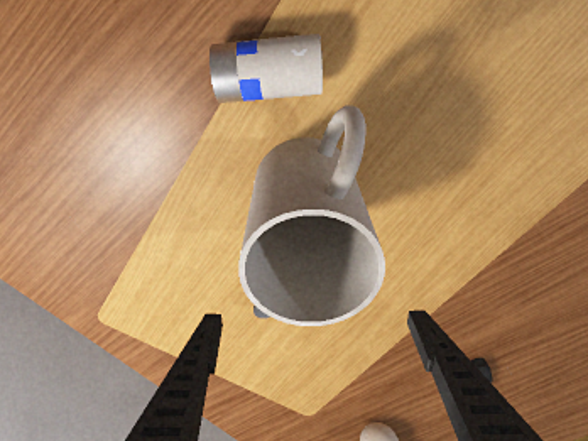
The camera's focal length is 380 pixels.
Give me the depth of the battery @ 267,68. Its depth is about 20.1 cm.
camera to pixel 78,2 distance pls Roughly 21.2 cm from the viewpoint.
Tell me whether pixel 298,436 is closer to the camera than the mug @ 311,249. nope
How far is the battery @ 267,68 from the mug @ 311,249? roughly 11.9 cm
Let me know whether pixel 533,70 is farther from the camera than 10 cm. yep
